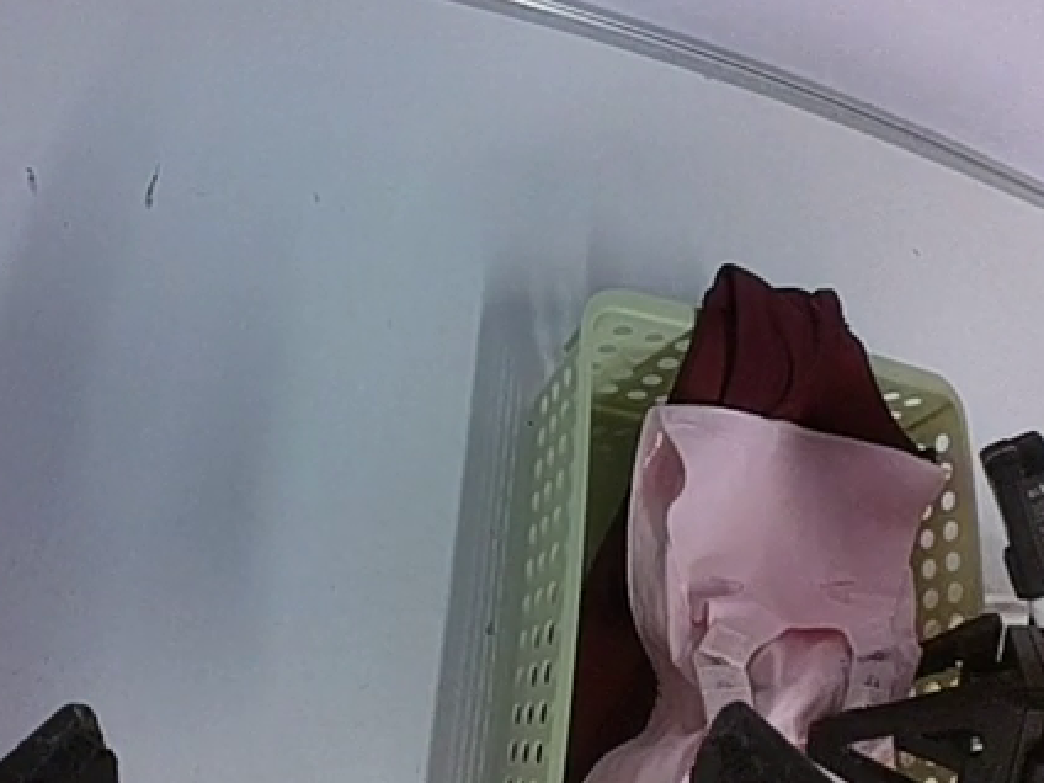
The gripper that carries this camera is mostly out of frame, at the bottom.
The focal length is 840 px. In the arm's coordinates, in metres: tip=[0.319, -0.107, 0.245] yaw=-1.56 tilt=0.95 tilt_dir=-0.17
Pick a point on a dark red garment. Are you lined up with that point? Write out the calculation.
Dark red garment: at (771, 353)
Spot straight below the gripper: (259, 741)
Error right in the image ≈ 0.185 m
Error up in the image ≈ 0.143 m
Image right, in the arm's axes = (cos(yaw), sin(yaw)) = (cos(-1.56), sin(-1.56)) = (0.011, -1.000)
Image up, in the arm's axes = (-sin(yaw), cos(yaw)) = (1.000, 0.011)
Move = error right · image right + error up · image up = 0.185 · (0.011, -1.000) + 0.143 · (1.000, 0.011) = (0.145, -0.183) m
Goal = tip + move = (0.319, -0.107) + (0.145, -0.183) = (0.464, -0.290) m
Length of the move = √(0.145² + (-0.183)²) = 0.233 m
Lined up (within 0.02 m)? 0.233 ≥ 0.02, so no
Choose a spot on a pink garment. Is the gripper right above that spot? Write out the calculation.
Pink garment: at (771, 530)
Spot straight below the gripper: (259, 741)
Error right in the image ≈ 0.193 m
Error up in the image ≈ 0.077 m
Image right, in the arm's axes = (cos(yaw), sin(yaw)) = (cos(-1.56), sin(-1.56)) = (0.011, -1.000)
Image up, in the arm's axes = (-sin(yaw), cos(yaw)) = (1.000, 0.011)
Move = error right · image right + error up · image up = 0.193 · (0.011, -1.000) + 0.077 · (1.000, 0.011) = (0.079, -0.192) m
Goal = tip + move = (0.319, -0.107) + (0.079, -0.192) = (0.398, -0.299) m
Length of the move = √(0.079² + (-0.192)²) = 0.208 m
Lined up (within 0.02 m)? 0.208 ≥ 0.02, so no
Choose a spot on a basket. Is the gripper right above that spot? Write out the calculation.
Basket: at (614, 375)
Spot straight below the gripper: (259, 741)
Error right in the image ≈ 0.134 m
Error up in the image ≈ 0.147 m
Image right, in the arm's axes = (cos(yaw), sin(yaw)) = (cos(-1.56), sin(-1.56)) = (0.011, -1.000)
Image up, in the arm's axes = (-sin(yaw), cos(yaw)) = (1.000, 0.011)
Move = error right · image right + error up · image up = 0.134 · (0.011, -1.000) + 0.147 · (1.000, 0.011) = (0.148, -0.132) m
Goal = tip + move = (0.319, -0.107) + (0.148, -0.132) = (0.467, -0.239) m
Length of the move = √(0.148² + (-0.132)²) = 0.198 m
Lined up (within 0.02 m)? 0.198 ≥ 0.02, so no
